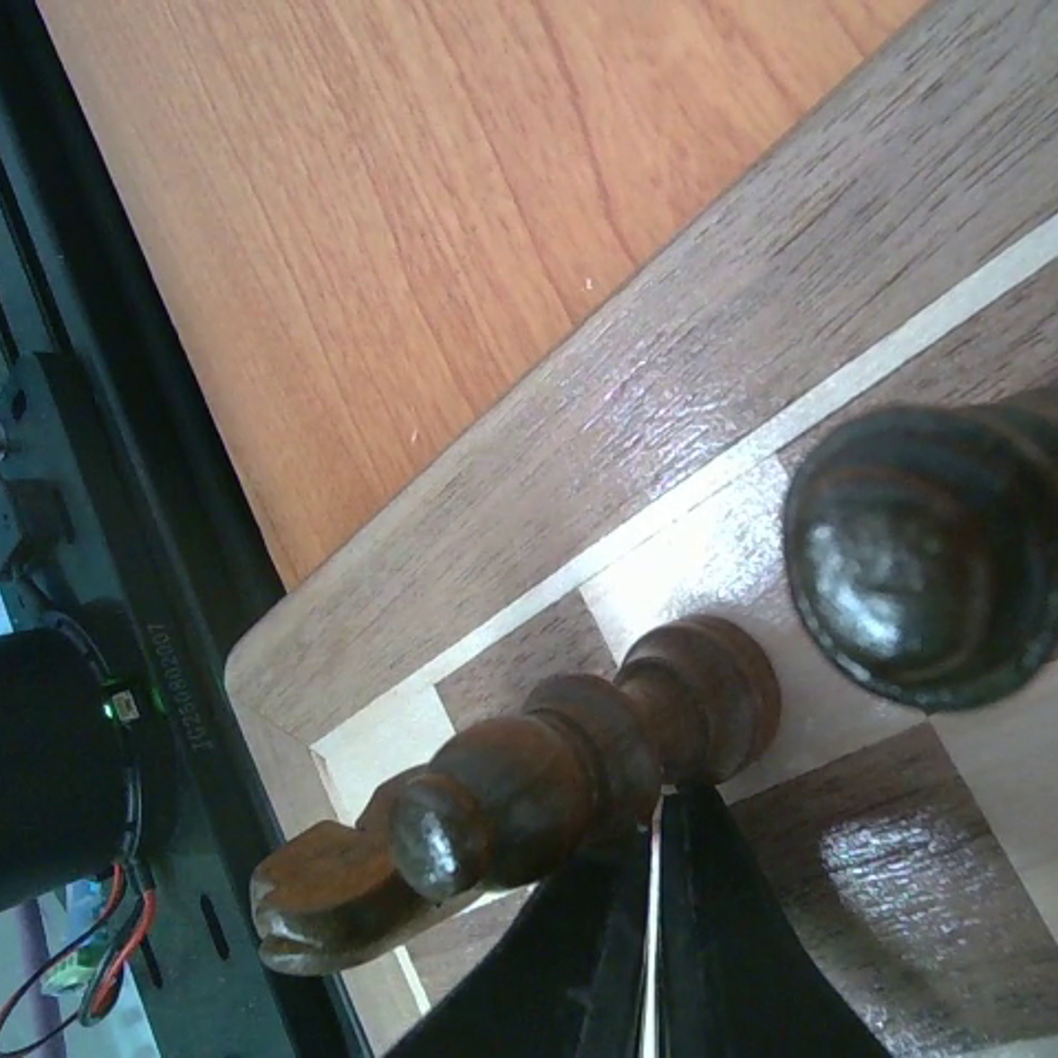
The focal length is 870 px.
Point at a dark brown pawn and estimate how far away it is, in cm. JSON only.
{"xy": [955, 534], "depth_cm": 3.3}
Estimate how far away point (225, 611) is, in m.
0.212
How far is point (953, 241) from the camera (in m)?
0.075
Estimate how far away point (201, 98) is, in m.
0.173
